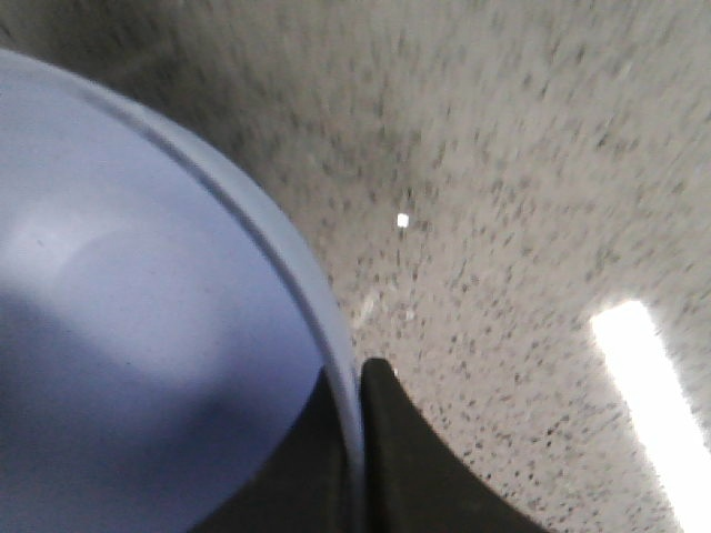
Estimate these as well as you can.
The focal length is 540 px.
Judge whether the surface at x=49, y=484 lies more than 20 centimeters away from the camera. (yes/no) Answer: No
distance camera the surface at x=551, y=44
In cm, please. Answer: Roughly 17.7 centimeters
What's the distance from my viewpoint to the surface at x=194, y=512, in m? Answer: Roughly 0.141 meters
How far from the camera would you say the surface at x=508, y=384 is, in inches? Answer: Roughly 7.7 inches
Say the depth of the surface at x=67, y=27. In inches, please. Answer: Roughly 7.3 inches
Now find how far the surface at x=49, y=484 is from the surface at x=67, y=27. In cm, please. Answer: Roughly 14.4 centimeters
